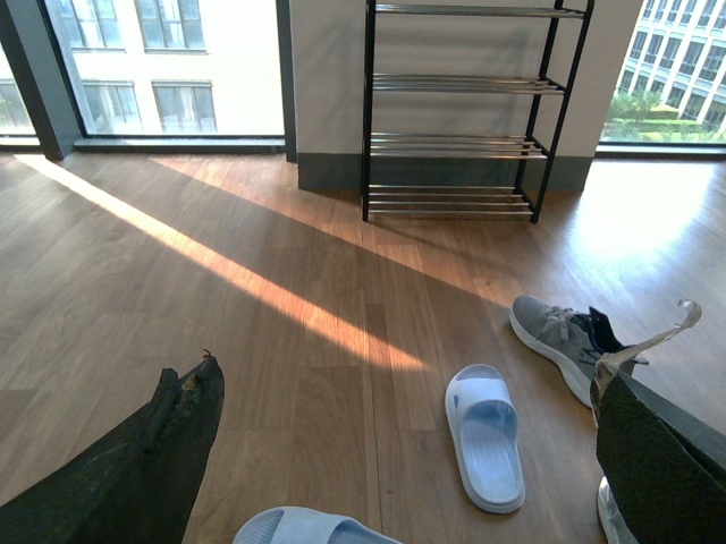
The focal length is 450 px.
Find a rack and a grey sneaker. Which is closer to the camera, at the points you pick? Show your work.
Rack: at (412, 201), depth: about 132.1 cm
Grey sneaker: at (573, 339), depth: about 77.1 cm
Comparison: 77.1 < 132.1
Closer to the camera: grey sneaker
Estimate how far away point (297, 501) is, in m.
0.585
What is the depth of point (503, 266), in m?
1.050
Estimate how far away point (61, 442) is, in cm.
64.4
